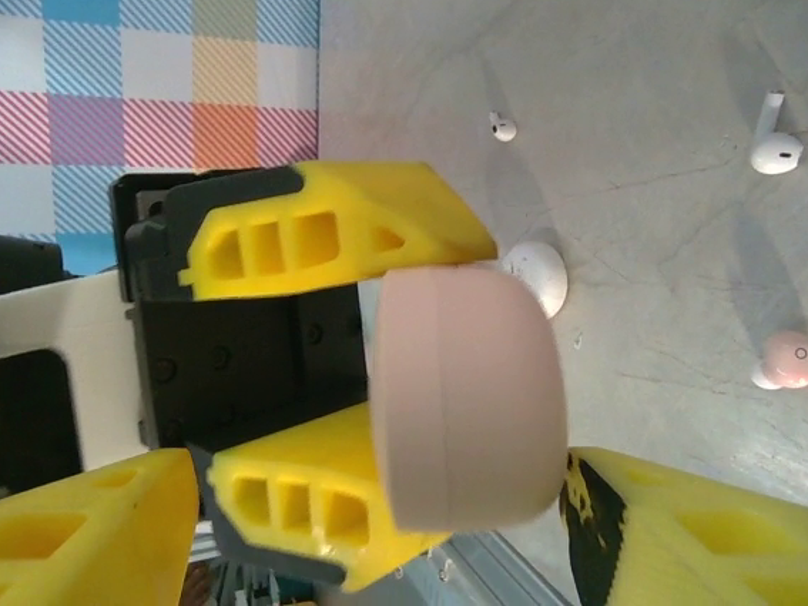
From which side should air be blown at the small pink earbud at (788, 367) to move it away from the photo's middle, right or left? left
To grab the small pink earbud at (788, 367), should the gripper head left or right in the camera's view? right
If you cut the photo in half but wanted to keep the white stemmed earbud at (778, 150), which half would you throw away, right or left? left
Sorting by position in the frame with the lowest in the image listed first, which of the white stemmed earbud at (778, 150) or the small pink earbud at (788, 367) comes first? the small pink earbud
